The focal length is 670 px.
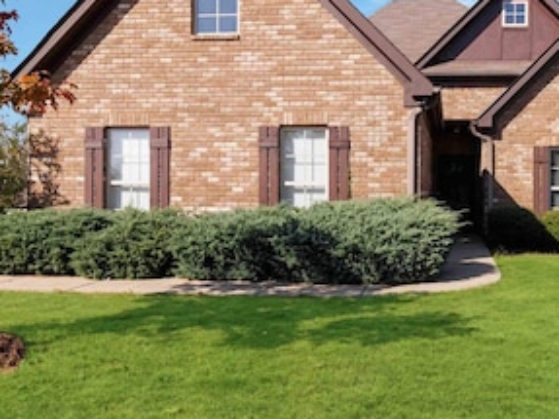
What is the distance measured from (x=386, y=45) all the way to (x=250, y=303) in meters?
6.83

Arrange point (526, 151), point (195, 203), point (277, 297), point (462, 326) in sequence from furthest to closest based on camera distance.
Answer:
point (526, 151)
point (195, 203)
point (277, 297)
point (462, 326)

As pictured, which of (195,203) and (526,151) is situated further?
(526,151)

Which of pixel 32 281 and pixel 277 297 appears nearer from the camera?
pixel 277 297

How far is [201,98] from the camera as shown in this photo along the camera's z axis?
14.3 m

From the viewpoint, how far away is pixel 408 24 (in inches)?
1006

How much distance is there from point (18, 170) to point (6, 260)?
532 centimetres

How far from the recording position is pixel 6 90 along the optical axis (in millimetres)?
7101

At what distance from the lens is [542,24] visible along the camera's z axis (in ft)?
70.3

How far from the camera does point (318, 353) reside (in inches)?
237

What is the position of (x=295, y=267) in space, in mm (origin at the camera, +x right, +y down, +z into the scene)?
(271, 924, 10605)

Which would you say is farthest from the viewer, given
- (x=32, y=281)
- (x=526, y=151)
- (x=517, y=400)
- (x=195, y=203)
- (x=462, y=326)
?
(x=526, y=151)

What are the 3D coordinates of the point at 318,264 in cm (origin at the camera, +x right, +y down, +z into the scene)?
(63, 85, 1048)

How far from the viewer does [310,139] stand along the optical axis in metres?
14.0

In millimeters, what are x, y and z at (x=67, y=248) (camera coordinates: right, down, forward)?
(-3497, 681, 11925)

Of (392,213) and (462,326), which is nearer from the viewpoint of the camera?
(462,326)

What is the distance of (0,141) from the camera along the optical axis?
22135 mm

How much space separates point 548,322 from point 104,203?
1010 cm

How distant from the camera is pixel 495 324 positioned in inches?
273

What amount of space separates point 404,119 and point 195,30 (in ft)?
15.4

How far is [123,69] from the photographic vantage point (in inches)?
579

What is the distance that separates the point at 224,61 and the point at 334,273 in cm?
582

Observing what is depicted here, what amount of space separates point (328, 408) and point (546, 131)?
14.2m
